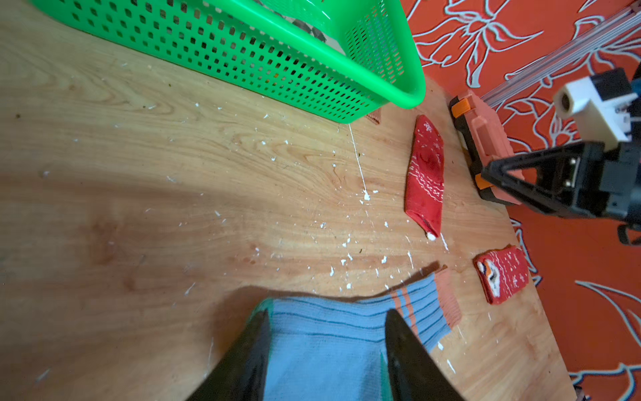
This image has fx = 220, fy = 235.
Hand placement for shoving the sock at column 424, row 191 toward the gripper: left or right side of it, from the camera's view? Format: JSON Answer: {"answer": "right"}
If you were aiming the camera, would you swing it right or left to put the sock at column 424, row 191 dead centre? Format: JSON Answer: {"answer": "right"}
